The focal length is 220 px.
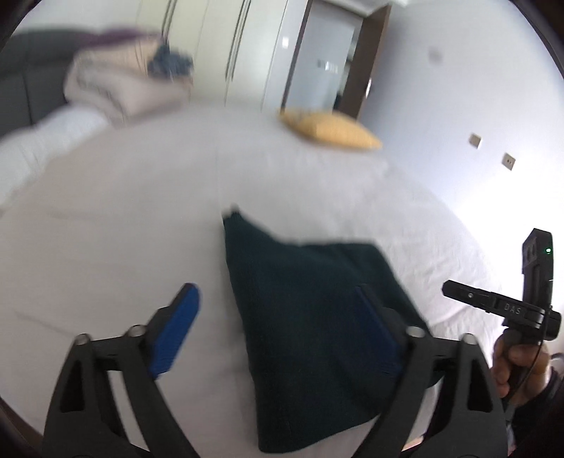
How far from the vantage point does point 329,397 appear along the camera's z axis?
0.543ft

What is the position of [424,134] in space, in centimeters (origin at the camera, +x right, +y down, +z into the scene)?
(152.0, -95.3, 168.6)

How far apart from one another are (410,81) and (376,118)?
2.303ft

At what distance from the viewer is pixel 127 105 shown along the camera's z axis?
2.435ft

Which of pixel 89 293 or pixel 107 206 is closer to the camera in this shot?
pixel 89 293

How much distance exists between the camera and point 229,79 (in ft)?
6.493

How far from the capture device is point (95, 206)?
0.316 m

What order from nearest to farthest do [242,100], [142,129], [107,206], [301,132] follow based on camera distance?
[107,206] → [142,129] → [301,132] → [242,100]

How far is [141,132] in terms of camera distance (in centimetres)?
65.8

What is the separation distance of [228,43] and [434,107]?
2.224 m

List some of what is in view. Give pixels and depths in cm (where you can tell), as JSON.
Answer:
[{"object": "dark green garment", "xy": [310, 328], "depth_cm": 23.1}, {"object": "yellow cushion", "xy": [331, 130], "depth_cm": 93.6}, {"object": "white bed sheet", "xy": [141, 197]}]

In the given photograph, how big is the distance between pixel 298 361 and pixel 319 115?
3.539 ft

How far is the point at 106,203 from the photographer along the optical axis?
1.083ft

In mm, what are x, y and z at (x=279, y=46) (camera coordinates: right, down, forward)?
(68, -2153, 1925)

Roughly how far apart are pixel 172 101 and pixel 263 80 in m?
1.621

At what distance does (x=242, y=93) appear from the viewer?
215.4 cm

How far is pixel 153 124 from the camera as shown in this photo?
0.756m

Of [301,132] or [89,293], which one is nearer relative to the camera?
[89,293]
